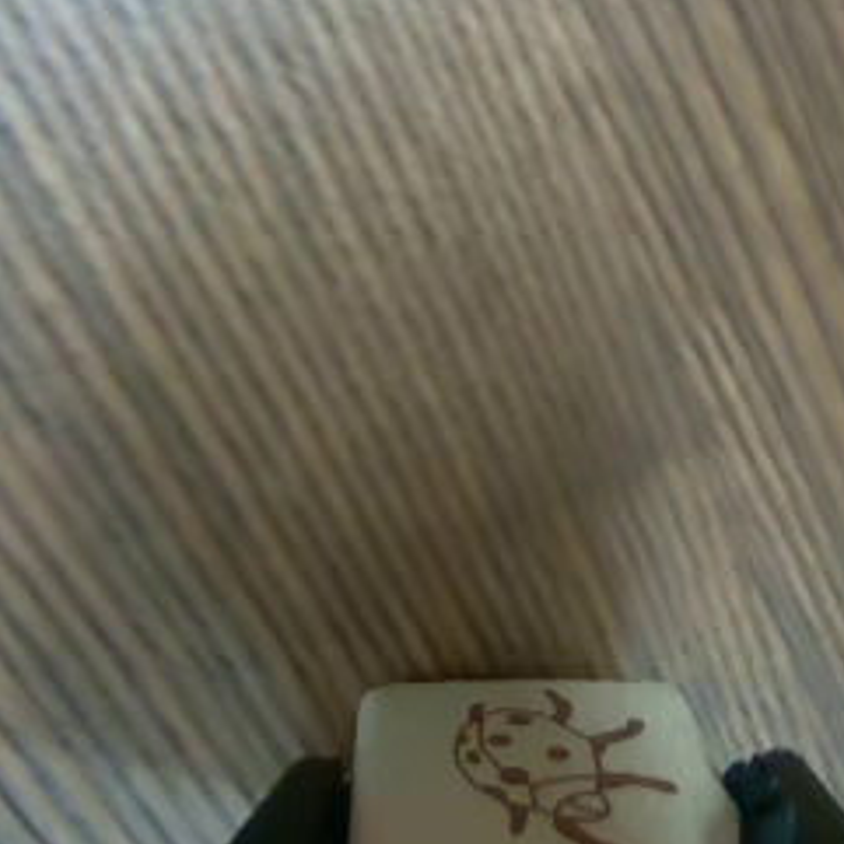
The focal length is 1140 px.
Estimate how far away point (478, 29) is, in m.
0.092
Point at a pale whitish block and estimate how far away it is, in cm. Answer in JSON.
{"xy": [537, 786], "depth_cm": 8.9}
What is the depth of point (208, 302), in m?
0.090
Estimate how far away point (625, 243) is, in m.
0.101
